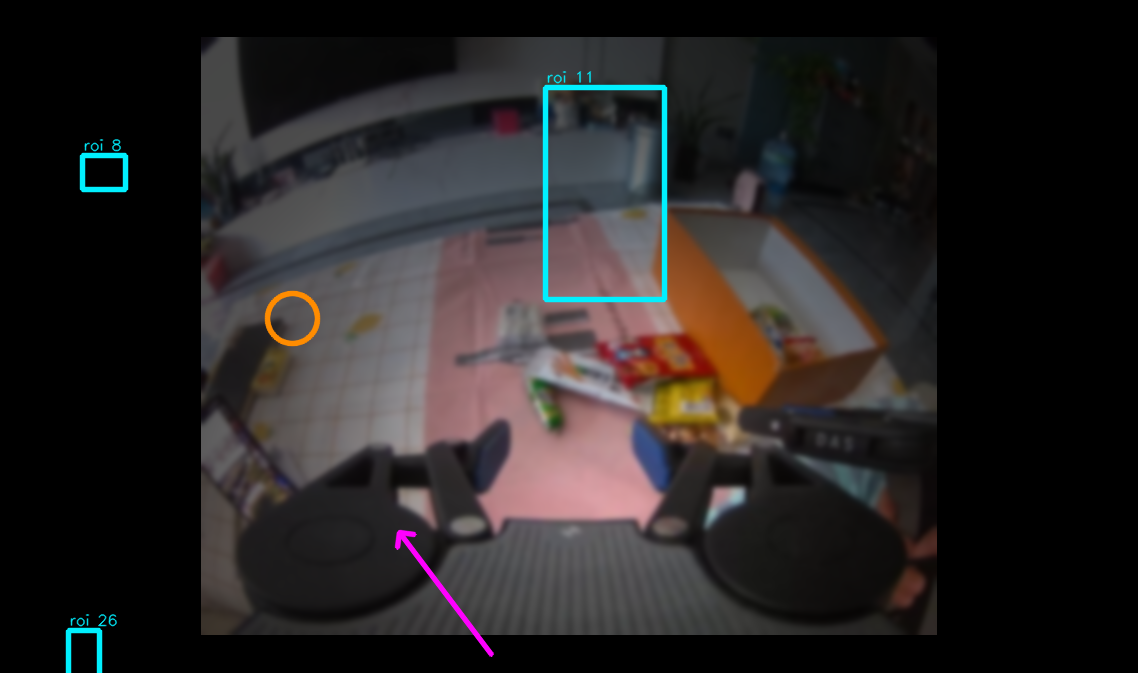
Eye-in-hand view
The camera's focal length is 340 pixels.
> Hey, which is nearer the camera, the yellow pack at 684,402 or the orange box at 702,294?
the yellow pack
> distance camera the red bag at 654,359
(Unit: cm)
36.5 cm
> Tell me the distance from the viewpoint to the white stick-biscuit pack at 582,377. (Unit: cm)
35.8 cm
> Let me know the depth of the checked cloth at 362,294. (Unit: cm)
47.3 cm
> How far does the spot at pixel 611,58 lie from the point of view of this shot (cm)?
141.1 cm
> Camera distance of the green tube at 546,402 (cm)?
33.7 cm
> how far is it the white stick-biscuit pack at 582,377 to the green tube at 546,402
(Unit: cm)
4.7 cm
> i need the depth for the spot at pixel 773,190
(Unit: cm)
200.1 cm
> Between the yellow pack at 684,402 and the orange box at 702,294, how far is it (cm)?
13.3 cm
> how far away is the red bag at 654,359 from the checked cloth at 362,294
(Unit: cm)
44.9 cm
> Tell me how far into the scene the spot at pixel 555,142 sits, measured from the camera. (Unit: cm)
152.4 cm
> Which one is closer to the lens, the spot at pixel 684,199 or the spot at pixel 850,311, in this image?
the spot at pixel 850,311
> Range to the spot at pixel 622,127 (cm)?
162.0 cm
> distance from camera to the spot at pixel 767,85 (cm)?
162.7 cm
